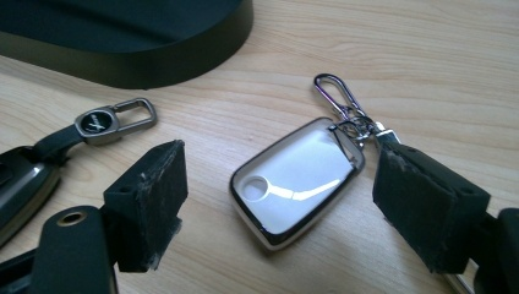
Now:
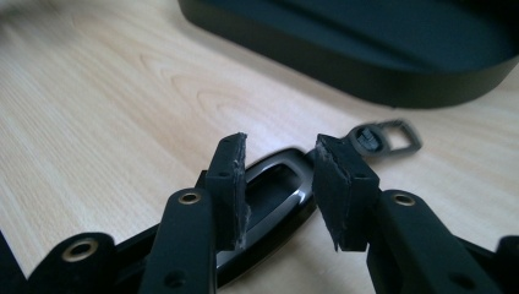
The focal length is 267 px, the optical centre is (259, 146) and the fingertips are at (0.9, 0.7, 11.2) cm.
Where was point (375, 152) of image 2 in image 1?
[101, 132]
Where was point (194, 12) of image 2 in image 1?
out of view
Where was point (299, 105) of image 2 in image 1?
[58, 106]
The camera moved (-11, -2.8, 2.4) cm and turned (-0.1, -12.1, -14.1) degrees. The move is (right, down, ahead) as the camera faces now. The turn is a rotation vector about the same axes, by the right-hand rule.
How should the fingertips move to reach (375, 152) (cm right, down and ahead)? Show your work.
In image 1: (101, 132)
Lens distortion: small
Corrected for the turn = (101, 132) rotated by (0.1, 12.1, 14.1) degrees = (176, 105)
Disparity in x = 176 - 375 = -199 px
Pixels from centre = 176 - 259 = -83 px
Depth = (focal length * move right - pixels from centre * move ahead) / disparity = (267 * (-11) - (-83) * 2.4) / (-199) = (-2937 - (-199.2)) / (-199) = -2737.8 / (-199) = 13.8 cm
Right of the camera = (x - centre x) * depth / focal length = (375 - 259) * 13.8 / 267 = 6.0 cm
Down from the camera = (y - centre y) * depth / focal length = (152 - 146) * 13.8 / 267 = 0.3 cm
Offset = (right, down, depth) - fingertips = (6.0, 0.3, 13.8) - (0.9, 0.7, 11.2) = (5.1, -0.4, 2.6) cm
Between the fingers? no
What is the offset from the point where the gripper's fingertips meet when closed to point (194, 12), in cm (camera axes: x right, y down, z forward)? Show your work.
In image 1: out of view, so can't triangulate
Estimated depth ≈ 22.7 cm
Right of the camera = (x - centre x) * depth / focal length = (194 - 259) * 22.7 / 267 = -5.5 cm
Down from the camera = (y - centre y) * depth / focal length = (12 - 146) * 22.7 / 267 = -11.4 cm
Offset = (right, down, depth) - fingertips = (-5.5, -11.4, 22.7) - (0.9, 0.7, 11.2) = (-6.4, -12.1, 11.5) cm
Between the fingers? no
